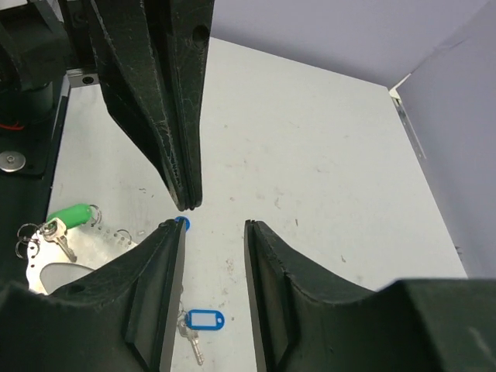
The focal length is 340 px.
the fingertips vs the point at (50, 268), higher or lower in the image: higher
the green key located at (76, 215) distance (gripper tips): 11.3 inches
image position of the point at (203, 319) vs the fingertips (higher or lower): lower
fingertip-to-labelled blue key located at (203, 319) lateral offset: 0.7 inches left
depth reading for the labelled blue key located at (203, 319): 15.5 inches
